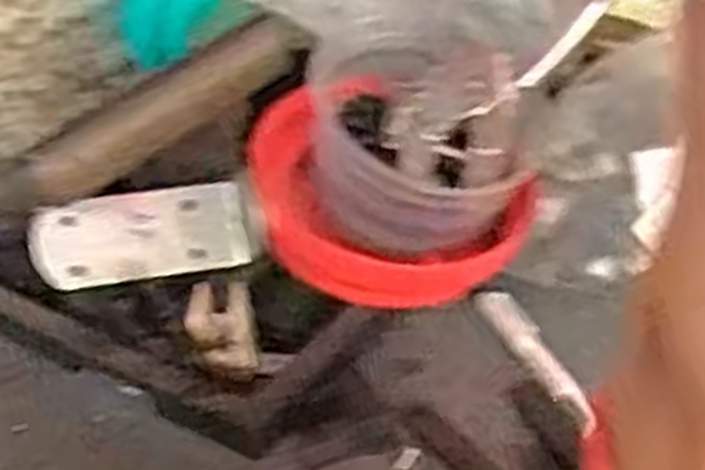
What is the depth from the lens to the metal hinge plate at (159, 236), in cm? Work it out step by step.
Edges: (28, 253), (253, 220)
True size across the view ~ 11.7 cm
Size in pixels = sqrt((253 - 28)**2 + (253 - 220)**2) = 227 px
Focal length ~ 1100 px
Depth = focal length * true size / size in pixels = 1100 * 11.7 / 227 = 56.7 cm
